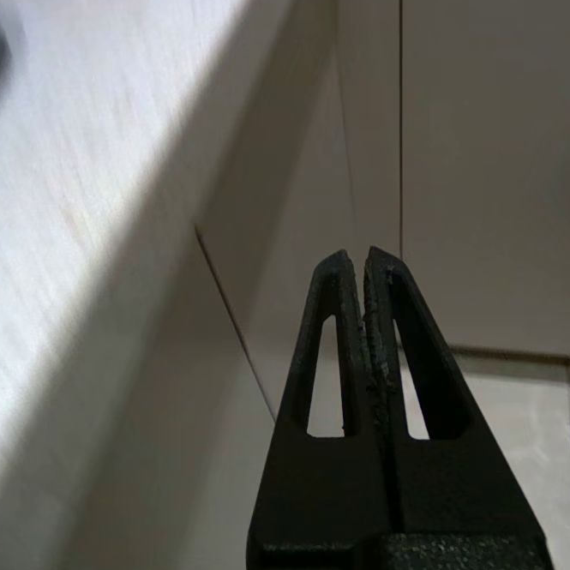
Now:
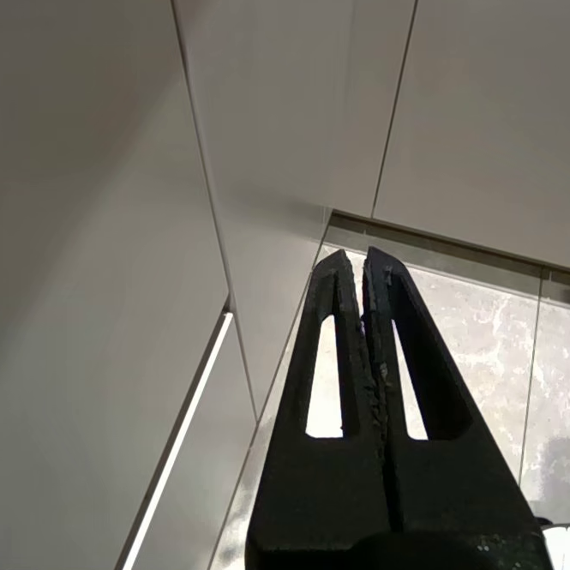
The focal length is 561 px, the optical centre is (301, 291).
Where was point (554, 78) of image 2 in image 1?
[527, 220]
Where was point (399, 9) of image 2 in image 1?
[389, 191]
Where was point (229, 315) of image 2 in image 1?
hidden
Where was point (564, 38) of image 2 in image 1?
[527, 192]
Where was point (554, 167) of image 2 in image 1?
[548, 282]
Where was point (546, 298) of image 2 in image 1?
out of view
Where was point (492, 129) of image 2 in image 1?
[487, 261]
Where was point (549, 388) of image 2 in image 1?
out of view
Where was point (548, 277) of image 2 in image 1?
out of view
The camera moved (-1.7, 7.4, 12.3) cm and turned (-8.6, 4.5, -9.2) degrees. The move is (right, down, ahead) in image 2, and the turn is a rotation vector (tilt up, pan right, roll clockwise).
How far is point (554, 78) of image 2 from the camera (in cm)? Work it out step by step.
In image 1: (527, 220)
Lens distortion: small
Corrected for the turn = (527, 220) rotated by (8.6, -4.5, 9.2) degrees = (497, 170)
Shift in y = 170 − 78 = 92 px
Pixels from centre = 170 − 291 = -121 px
Depth = (focal length × move down − pixels from centre × move ahead) ÷ shift = (561 × 7.4 − (-121) × 12.3) ÷ 92 = (4151.4 − (-1488.3)) ÷ 92 = 5639.7 ÷ 92 = 61.3 cm
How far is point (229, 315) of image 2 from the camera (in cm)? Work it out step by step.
In image 1: hidden, so can't triangulate
Estimated depth ≈ 44.9 cm
